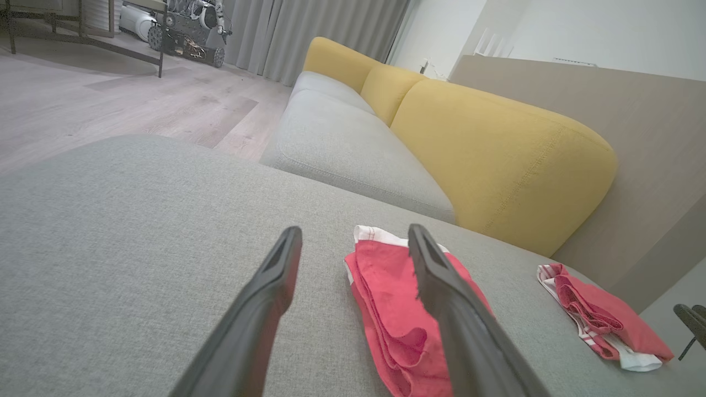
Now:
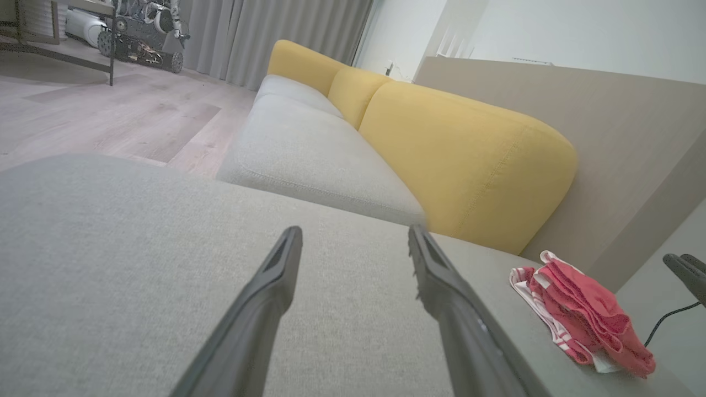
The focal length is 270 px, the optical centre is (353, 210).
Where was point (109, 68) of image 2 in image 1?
[159, 61]
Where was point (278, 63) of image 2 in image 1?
[313, 60]
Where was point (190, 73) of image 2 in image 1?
[230, 68]
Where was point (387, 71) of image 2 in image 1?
[422, 70]
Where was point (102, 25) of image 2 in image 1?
[152, 20]
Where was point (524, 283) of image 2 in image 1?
[552, 280]
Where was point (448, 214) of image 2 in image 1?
[478, 212]
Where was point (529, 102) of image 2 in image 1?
[569, 103]
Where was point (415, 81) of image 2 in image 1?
[450, 80]
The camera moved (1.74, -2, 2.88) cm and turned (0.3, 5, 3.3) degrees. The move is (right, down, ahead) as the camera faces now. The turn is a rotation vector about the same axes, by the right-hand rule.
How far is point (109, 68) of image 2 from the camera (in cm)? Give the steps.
Same point in image 1: (159, 61)
Lens distortion: too large to triangulate
Depth by eye ≈ 160.3 cm
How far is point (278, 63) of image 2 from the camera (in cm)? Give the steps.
Same point in image 1: (313, 60)
Lens distortion: small
Without the rotation = (313, 60) rotated by (-0.3, -5, -3.3) degrees = (280, 62)
Parallax in x = 280 - 278 = 2 px, too small to triangulate
Depth by eye ≈ 257.7 cm
